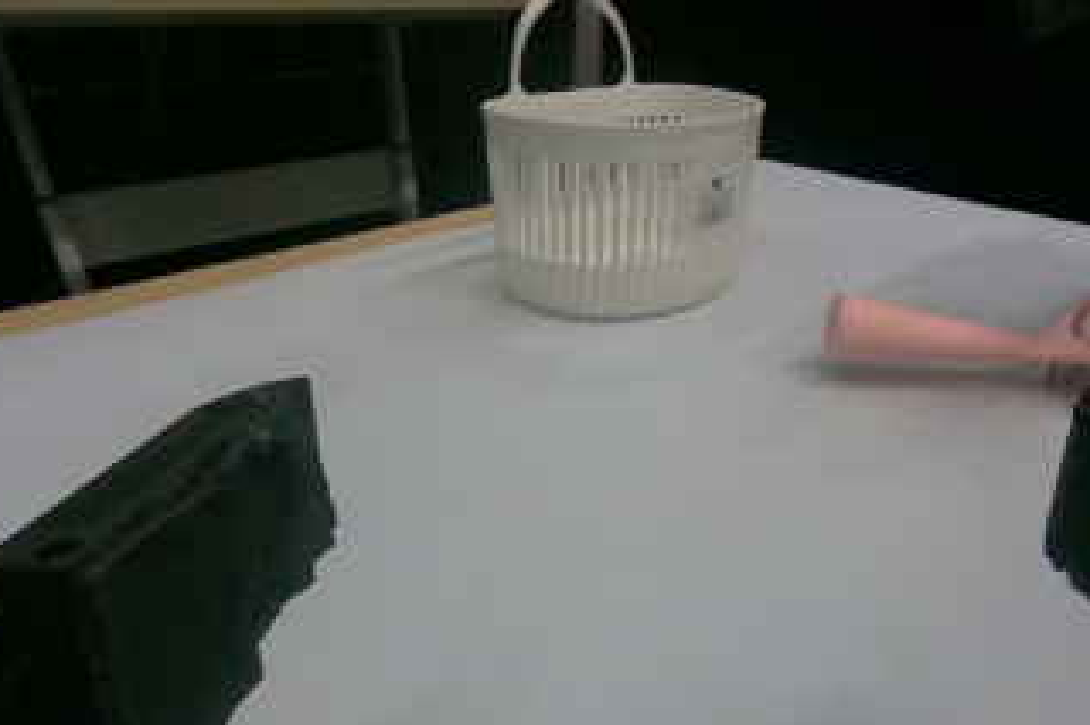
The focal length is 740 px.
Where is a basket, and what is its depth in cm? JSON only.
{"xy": [625, 192], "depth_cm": 35.3}
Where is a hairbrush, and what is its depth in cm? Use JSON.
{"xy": [1088, 338], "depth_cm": 32.2}
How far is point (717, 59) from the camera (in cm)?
150.0
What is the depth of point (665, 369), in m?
0.346
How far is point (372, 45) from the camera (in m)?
1.765
